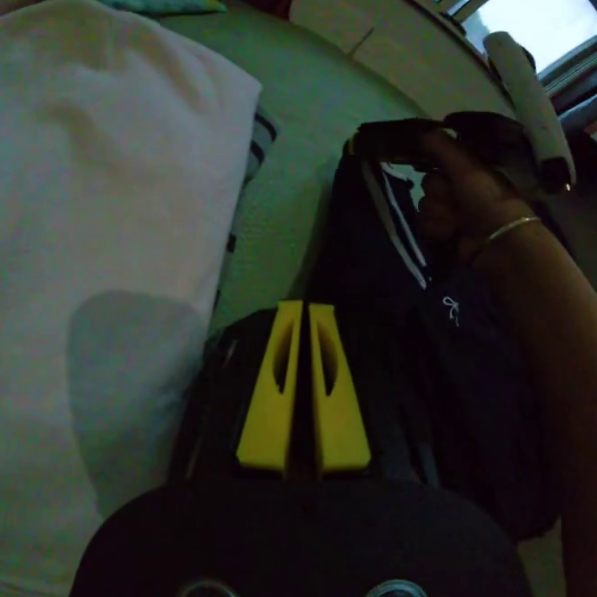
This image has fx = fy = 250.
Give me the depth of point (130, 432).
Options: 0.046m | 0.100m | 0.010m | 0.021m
0.100m
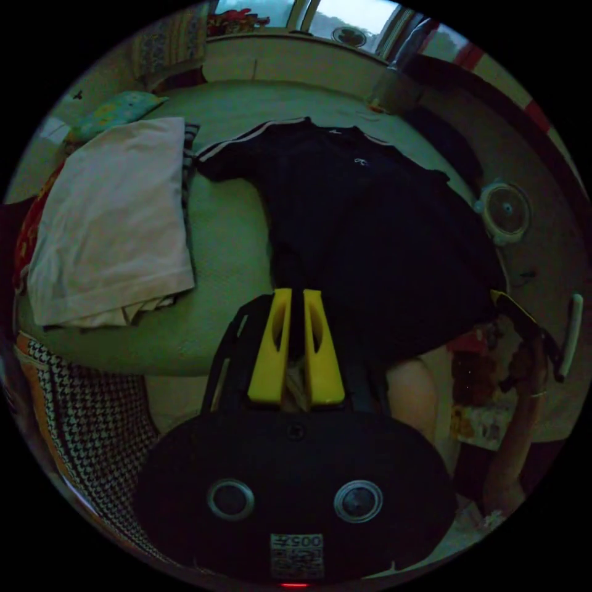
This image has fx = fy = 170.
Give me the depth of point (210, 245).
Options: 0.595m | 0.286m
0.286m
